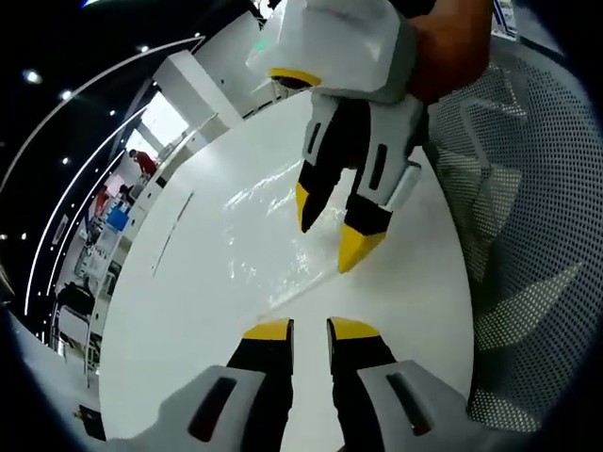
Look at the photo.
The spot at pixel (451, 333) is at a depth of 0.10 metres.
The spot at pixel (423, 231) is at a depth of 0.16 metres.
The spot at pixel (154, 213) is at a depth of 0.75 metres.
